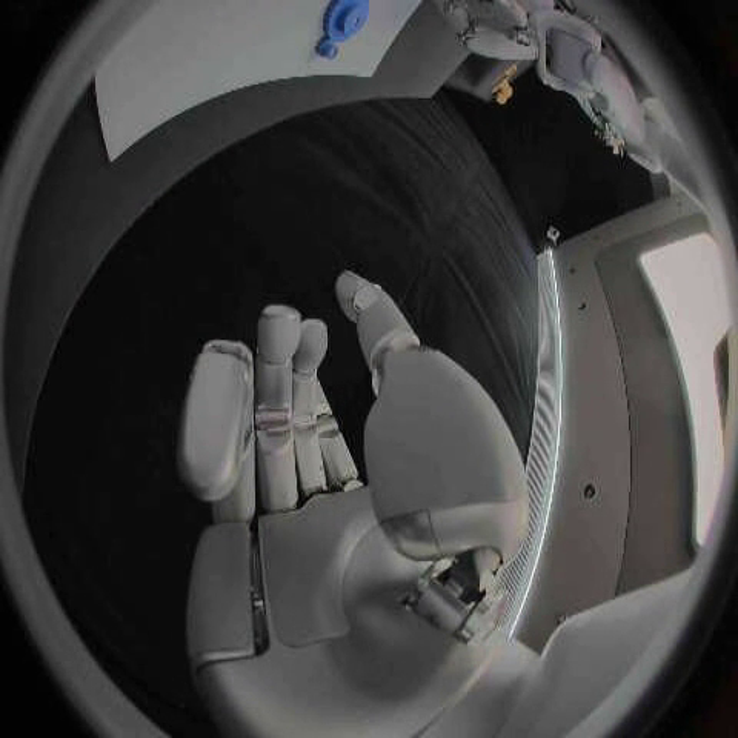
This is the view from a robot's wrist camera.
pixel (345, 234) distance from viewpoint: 0.727 meters
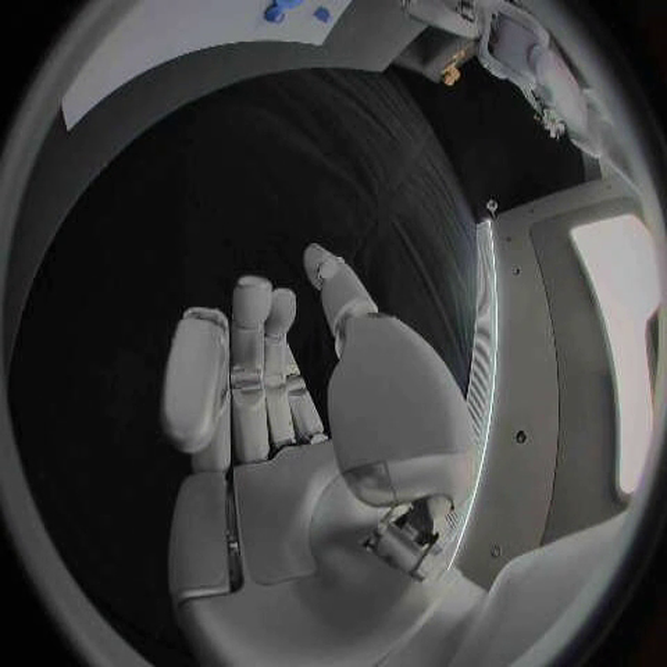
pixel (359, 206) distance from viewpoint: 0.840 meters
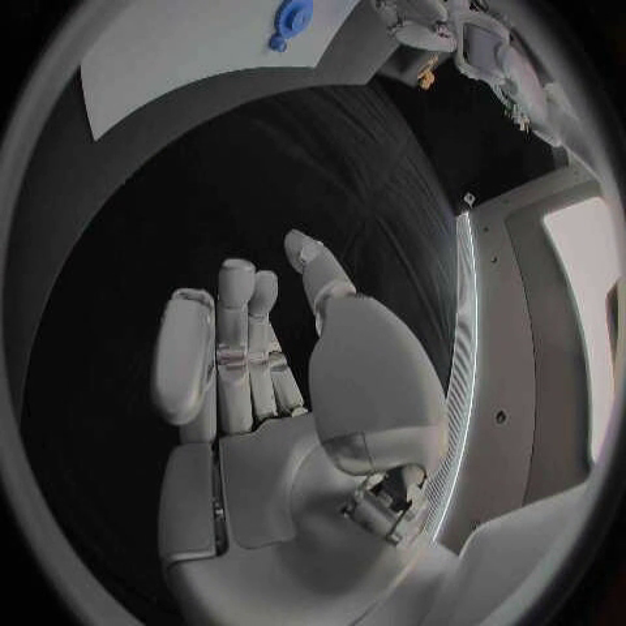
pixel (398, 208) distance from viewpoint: 1.117 meters
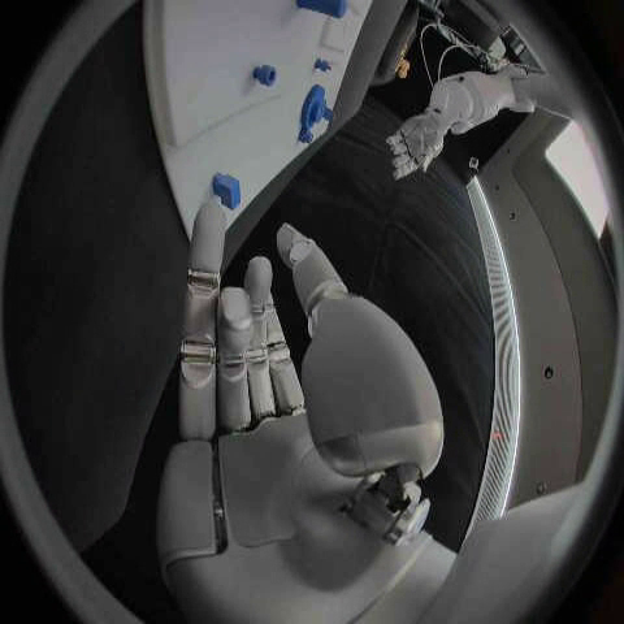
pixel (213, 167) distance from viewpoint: 0.125 meters
